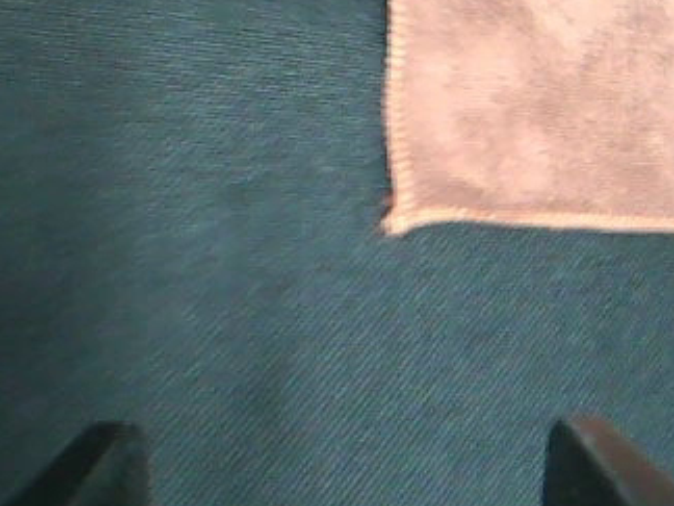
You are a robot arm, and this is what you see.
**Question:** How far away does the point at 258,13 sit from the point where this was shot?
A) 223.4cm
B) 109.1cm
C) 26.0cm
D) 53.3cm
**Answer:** C

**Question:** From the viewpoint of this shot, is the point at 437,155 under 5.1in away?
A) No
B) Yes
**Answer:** A

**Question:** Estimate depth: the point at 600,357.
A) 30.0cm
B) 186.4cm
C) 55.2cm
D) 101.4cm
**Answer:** A

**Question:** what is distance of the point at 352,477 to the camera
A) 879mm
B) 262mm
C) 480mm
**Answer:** B

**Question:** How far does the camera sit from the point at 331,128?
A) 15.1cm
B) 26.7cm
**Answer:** B

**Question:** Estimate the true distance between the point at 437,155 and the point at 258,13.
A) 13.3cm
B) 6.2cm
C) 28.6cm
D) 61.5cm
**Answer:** B

